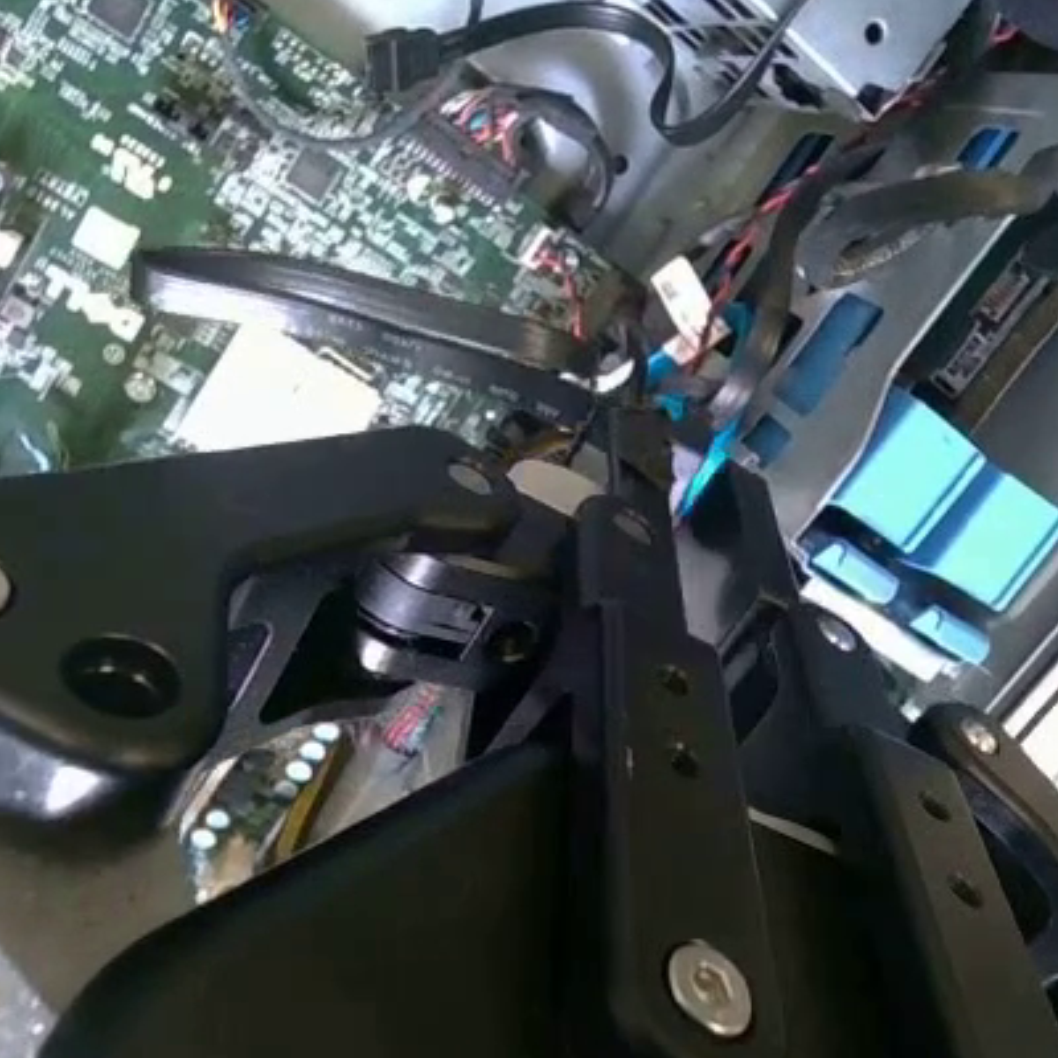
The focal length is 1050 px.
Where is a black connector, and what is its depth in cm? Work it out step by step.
Pixel: (403, 59)
Edges: (366, 62), (443, 62)
Size in the image = 443 - 366 = 77 px
Actual size ~ 2.0 cm
Depth = focal length * actual size / size in the image = 1050 * 2.0 / 77 = 27.3 cm
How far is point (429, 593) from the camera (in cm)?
10.3
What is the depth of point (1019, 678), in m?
0.237
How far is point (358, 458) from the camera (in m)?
0.104
